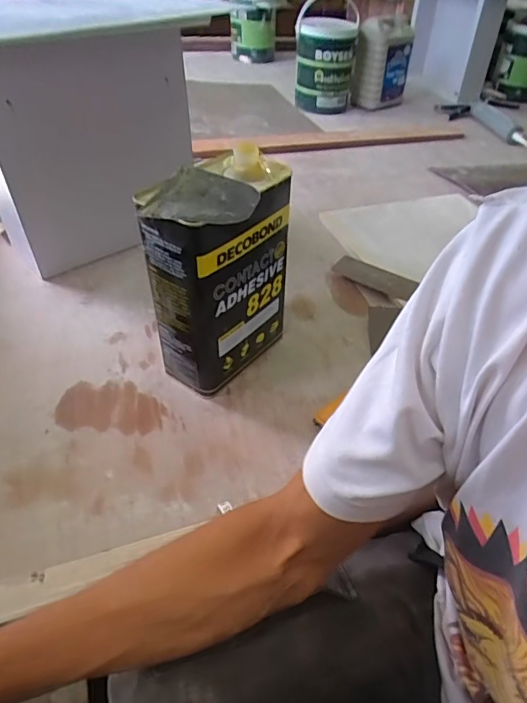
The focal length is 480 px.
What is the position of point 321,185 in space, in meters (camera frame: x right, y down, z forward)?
(0.132, -0.373, 1.073)

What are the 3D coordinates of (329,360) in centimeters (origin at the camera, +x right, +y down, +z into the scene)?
(9.4, 1.3, 66.4)

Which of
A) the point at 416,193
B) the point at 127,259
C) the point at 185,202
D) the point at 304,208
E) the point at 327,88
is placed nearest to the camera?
the point at 185,202

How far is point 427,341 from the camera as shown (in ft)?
0.829

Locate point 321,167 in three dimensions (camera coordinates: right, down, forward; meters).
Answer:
(0.143, -0.450, 1.167)

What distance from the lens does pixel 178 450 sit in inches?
21.76

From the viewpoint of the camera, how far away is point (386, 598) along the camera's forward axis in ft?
1.331

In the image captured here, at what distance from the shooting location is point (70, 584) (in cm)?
41.0

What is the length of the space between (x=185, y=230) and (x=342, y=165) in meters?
0.872

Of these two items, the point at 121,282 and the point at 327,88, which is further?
the point at 327,88

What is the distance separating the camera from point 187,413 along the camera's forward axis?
594 mm

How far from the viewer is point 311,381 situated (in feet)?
2.069

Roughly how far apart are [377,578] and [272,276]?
354mm

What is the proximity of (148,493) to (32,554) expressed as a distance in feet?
0.379

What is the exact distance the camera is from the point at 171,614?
0.311 metres

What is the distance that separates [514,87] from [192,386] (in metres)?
1.955

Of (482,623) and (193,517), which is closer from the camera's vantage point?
(482,623)

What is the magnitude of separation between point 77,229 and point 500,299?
1.139m

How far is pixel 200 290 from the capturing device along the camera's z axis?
49.7 cm

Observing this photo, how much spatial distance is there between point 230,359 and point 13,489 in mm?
266

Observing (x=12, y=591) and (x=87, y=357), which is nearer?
(x=12, y=591)

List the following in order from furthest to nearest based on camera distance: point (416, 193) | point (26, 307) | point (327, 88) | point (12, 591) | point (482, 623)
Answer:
1. point (327, 88)
2. point (416, 193)
3. point (26, 307)
4. point (12, 591)
5. point (482, 623)

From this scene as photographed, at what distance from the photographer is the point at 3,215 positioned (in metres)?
0.822
